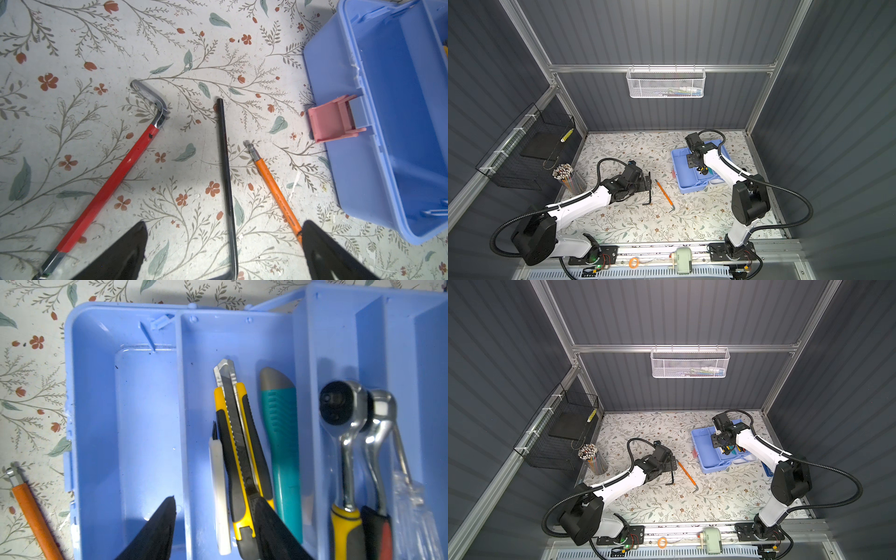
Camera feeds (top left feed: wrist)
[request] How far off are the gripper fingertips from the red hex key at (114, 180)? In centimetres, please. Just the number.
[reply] 12.1
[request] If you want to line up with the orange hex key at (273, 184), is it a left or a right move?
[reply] right
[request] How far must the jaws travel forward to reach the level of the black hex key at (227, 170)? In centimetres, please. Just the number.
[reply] 8.9
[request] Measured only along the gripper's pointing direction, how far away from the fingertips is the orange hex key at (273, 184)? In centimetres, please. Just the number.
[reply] 8.8
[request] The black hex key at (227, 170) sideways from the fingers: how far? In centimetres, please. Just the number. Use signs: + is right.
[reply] 0.5
